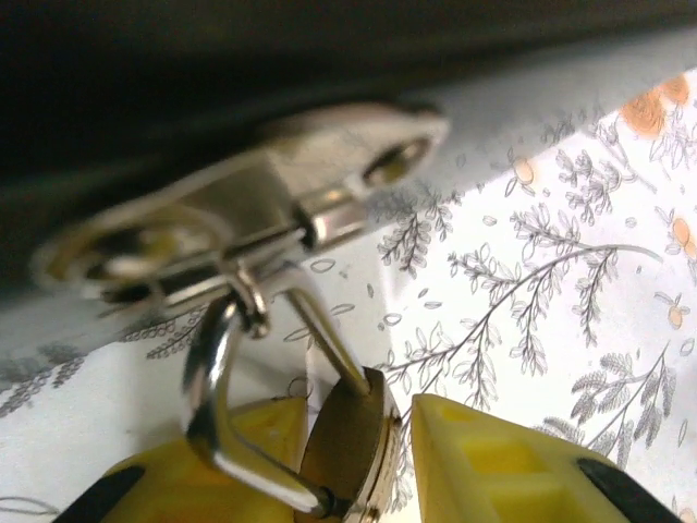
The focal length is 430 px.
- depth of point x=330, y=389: 10 centimeters.
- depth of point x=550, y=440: 7 centimeters.
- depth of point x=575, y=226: 16 centimeters.
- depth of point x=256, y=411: 8 centimeters.
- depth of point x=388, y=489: 9 centimeters.
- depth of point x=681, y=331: 17 centimeters.
